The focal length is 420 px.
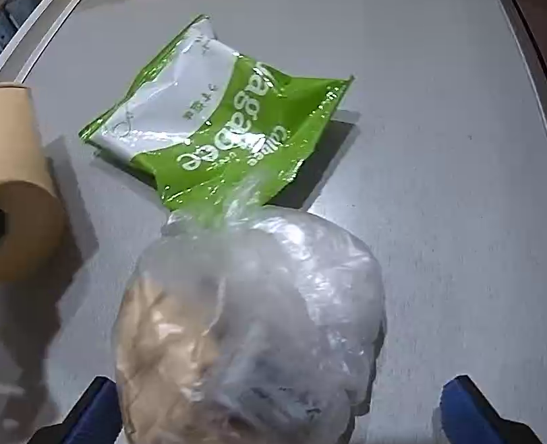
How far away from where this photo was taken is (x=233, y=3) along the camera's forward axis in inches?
10.37

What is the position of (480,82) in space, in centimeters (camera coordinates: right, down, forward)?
(11.2, -8.0, 19.9)

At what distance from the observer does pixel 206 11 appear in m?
0.263

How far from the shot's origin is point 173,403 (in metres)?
0.087

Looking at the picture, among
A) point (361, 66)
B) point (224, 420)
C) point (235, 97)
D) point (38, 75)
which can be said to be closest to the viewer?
point (224, 420)

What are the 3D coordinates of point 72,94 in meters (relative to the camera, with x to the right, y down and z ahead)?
(-0.131, -0.087, 0.243)

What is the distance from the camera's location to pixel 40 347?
162 mm

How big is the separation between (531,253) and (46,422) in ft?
0.722

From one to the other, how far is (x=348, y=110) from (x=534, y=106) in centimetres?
10.4

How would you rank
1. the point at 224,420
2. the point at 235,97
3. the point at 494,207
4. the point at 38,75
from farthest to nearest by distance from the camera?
1. the point at 38,75
2. the point at 235,97
3. the point at 494,207
4. the point at 224,420

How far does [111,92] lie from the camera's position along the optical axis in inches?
9.25

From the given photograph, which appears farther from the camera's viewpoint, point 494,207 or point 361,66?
point 361,66

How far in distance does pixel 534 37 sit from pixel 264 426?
0.782 ft

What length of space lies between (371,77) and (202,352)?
0.175m

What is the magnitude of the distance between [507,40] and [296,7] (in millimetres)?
138

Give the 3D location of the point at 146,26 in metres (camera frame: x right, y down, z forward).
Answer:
(-0.091, -0.143, 0.266)

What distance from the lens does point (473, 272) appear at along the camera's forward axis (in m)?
0.151

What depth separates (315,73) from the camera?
0.215 metres

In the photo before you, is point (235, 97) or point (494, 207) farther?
point (235, 97)

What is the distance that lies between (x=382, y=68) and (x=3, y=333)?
0.786 feet

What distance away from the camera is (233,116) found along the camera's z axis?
0.186 m

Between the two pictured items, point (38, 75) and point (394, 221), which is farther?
point (38, 75)

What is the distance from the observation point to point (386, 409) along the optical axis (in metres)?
0.132
